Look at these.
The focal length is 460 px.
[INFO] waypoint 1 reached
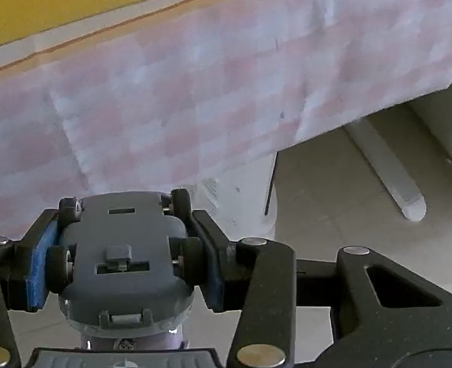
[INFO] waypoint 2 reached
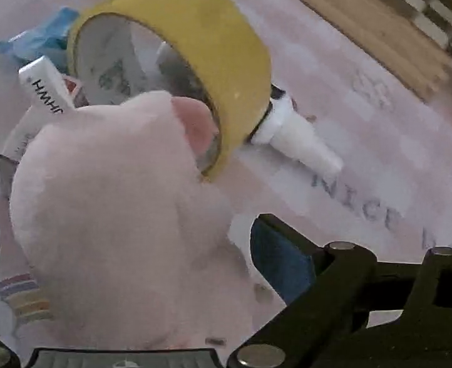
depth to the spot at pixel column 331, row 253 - 0.098 m
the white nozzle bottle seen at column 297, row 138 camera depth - 0.244 m
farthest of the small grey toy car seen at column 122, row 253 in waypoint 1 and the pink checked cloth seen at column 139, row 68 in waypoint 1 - the pink checked cloth
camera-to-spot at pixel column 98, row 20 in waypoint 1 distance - 0.292 m
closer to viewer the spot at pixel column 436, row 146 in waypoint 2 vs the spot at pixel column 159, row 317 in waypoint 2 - the spot at pixel column 159, row 317 in waypoint 2
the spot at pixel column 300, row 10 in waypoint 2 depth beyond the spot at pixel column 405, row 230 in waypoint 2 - 0.091 m
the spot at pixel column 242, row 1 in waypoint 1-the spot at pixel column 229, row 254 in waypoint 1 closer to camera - the spot at pixel column 229, row 254 in waypoint 1
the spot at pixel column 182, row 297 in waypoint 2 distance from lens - 0.138 m
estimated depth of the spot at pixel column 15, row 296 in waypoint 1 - 0.092 m
